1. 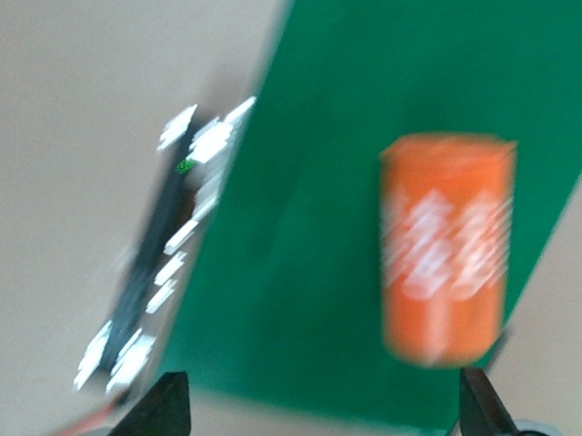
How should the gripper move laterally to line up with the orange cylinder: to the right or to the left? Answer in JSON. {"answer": "right"}
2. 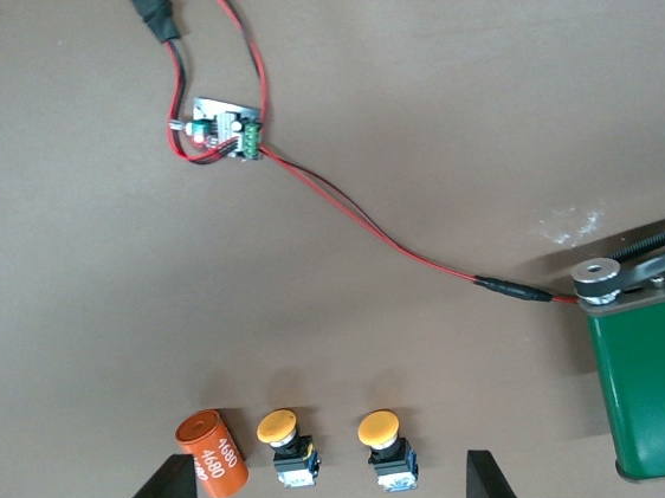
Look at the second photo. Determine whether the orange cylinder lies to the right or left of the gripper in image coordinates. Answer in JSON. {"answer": "left"}
